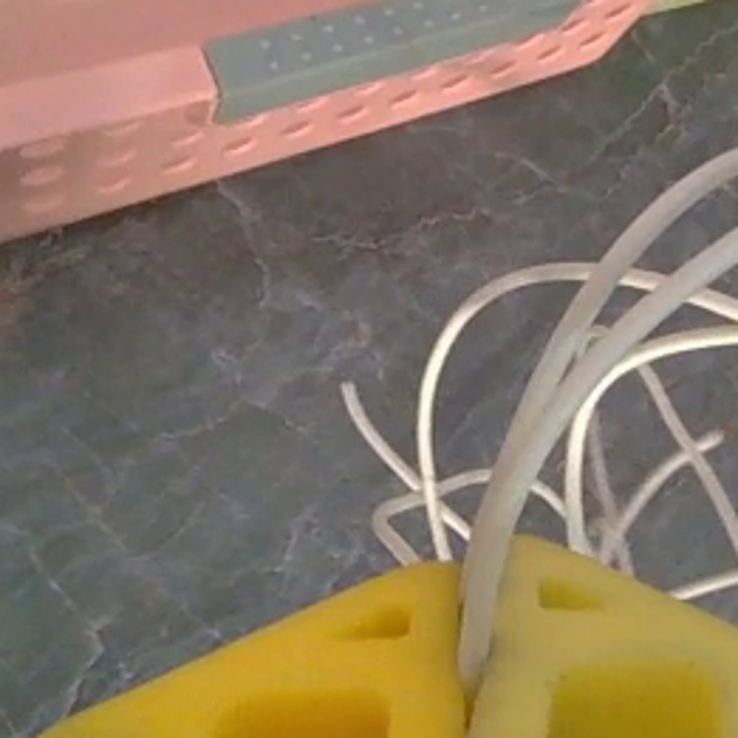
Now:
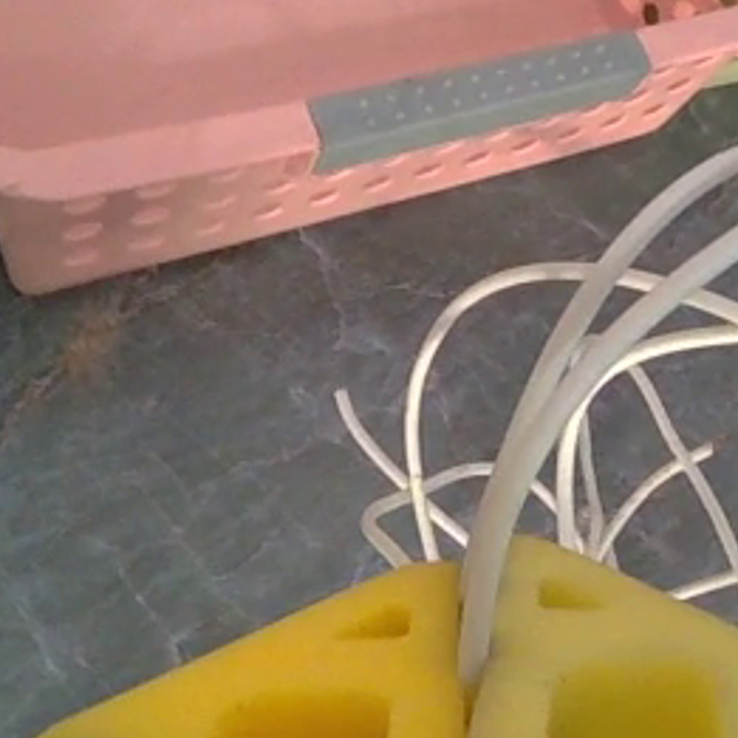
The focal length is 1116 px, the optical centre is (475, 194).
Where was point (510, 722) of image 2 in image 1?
on the gripper
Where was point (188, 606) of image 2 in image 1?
[108, 590]
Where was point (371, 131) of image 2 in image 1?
[274, 75]
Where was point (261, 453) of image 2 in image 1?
[183, 423]
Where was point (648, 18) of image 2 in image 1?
out of view
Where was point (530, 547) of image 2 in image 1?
on the gripper
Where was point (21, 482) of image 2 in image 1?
out of view
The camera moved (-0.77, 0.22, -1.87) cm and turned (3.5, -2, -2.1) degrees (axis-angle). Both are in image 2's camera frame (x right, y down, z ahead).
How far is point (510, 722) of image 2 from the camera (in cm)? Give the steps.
Match in image 1: it moves with the camera, so can't triangulate
Depth ≈ 6.3 cm
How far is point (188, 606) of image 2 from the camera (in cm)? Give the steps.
Match in image 1: (108, 590)
Lens distortion: small
Corrected for the turn = (108, 590) rotated by (-3.5, 2, 2.1) degrees = (127, 650)
Disparity in x = 127 - 188 = -61 px
Pixels from centre = 127 - 475 = -348 px
Depth = (focal length · move right - pixels from centre · move ahead) / disparity = (1116 · (-0.77) - (-348) · (-1.87)) / (-61) = (-859.32 - 650.76) / (-61) = -1510.08 / (-61) = 24.8 cm
